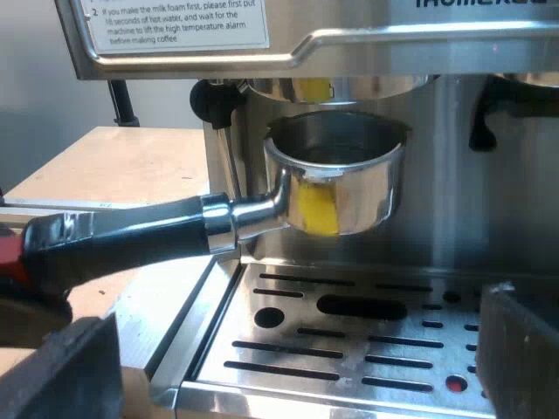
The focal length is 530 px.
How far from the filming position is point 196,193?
601mm

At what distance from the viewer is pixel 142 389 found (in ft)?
1.069

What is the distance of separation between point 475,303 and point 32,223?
0.250 m

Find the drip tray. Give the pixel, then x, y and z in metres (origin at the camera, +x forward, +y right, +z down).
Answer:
(349, 348), at (0.306, 0.036, 0.074)

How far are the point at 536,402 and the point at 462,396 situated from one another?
0.205 meters

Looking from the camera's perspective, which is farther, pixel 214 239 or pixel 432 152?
pixel 432 152

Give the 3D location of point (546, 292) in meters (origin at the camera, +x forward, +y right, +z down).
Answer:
(0.331, 0.159, 0.045)

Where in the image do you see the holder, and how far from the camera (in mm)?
(345, 188), 211 mm

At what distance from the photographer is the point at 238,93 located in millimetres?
321

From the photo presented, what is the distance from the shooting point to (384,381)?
285 mm

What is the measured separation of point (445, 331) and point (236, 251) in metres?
0.157

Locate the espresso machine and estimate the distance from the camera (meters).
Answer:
[488, 202], 0.325 meters

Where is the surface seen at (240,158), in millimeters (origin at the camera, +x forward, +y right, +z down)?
(346, -30, -40)

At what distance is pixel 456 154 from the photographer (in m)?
0.314

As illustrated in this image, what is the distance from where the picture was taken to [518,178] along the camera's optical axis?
31.3 centimetres

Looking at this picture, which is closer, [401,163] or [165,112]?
[401,163]

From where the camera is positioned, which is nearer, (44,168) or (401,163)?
(401,163)

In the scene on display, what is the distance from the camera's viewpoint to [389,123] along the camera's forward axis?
0.773 feet

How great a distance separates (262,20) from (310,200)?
0.072 meters

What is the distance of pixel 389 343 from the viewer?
0.307m
